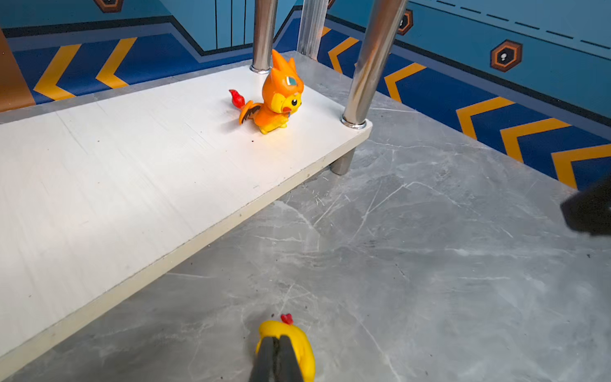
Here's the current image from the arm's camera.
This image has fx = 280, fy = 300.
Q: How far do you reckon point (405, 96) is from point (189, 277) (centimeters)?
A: about 59.2 centimeters
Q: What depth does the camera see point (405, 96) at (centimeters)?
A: about 64.8 centimeters
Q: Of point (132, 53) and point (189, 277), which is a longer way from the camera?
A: point (132, 53)
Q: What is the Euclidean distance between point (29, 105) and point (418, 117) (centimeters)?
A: about 63.4 centimeters
